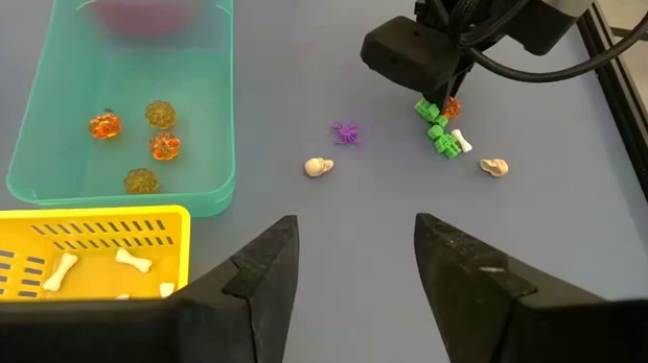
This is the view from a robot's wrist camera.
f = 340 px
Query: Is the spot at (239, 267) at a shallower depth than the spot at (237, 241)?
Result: yep
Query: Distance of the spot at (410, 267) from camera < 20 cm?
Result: nope
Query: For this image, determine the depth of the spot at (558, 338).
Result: around 5.0 cm
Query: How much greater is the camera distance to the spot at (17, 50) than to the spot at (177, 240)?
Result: around 6.3 cm
